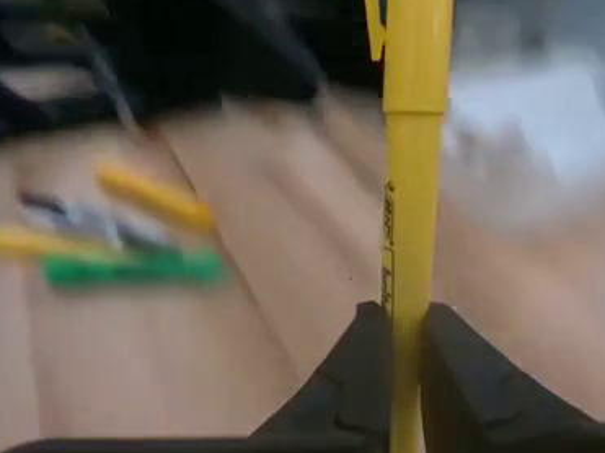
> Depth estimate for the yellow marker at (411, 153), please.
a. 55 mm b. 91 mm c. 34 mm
b
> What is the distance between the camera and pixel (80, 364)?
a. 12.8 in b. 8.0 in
a
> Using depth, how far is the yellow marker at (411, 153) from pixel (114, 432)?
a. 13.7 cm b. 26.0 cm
b
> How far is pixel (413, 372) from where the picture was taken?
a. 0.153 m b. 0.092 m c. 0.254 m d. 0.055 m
b
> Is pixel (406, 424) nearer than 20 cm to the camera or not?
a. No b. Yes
b
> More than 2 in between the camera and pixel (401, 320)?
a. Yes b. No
a
